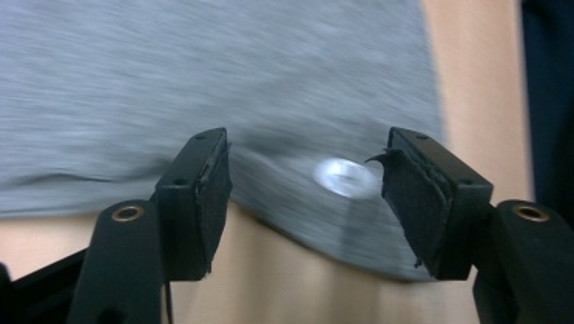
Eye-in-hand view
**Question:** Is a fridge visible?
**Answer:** No

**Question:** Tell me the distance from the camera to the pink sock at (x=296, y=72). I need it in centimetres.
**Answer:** Not in frame

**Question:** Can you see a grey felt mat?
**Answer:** Yes

